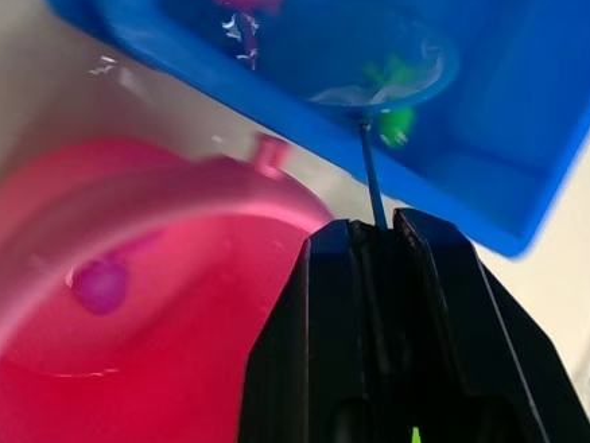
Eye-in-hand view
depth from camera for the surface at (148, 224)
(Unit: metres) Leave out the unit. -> 0.112
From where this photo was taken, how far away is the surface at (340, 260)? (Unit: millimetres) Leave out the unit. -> 70
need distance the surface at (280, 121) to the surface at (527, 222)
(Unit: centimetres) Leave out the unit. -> 12.2
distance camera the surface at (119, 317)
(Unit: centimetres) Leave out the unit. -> 19.2
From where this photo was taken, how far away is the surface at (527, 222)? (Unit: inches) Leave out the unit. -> 8.1
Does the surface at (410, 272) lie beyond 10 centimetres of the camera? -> No
